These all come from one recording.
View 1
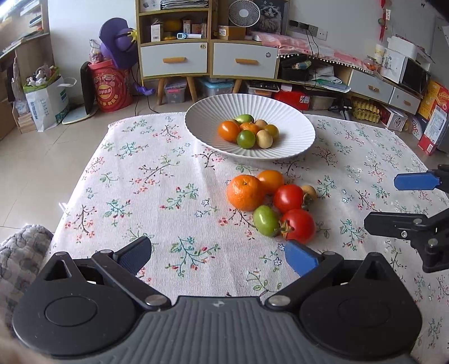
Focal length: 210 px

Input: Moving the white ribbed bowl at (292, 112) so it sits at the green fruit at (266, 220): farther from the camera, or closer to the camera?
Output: closer
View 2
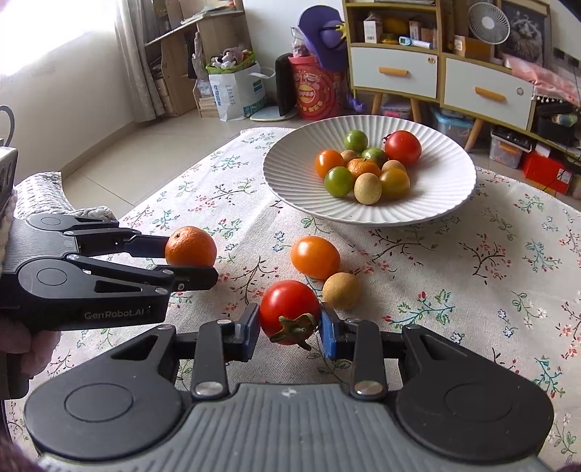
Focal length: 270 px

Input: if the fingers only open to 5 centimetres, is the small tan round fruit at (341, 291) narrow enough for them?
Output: Yes
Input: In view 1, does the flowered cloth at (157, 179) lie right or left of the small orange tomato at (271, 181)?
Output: left
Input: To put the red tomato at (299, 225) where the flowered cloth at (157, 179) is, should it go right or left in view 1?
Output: left
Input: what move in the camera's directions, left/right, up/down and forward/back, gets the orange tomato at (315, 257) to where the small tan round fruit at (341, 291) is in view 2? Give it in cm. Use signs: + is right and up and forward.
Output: 1.5, -2.0, -2.1
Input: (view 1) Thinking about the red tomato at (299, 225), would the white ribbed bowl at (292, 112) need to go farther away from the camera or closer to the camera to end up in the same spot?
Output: closer
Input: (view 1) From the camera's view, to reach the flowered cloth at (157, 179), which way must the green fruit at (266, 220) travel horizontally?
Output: left
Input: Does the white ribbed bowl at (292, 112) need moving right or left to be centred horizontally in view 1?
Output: left
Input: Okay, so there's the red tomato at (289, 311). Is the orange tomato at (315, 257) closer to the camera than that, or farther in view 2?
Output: farther
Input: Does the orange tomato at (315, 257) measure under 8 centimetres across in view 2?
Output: Yes
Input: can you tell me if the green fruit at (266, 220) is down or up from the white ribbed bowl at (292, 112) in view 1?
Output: down
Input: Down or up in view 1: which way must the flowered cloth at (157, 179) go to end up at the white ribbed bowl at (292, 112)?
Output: up
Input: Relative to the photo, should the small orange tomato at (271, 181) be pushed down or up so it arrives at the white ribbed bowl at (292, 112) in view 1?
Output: up
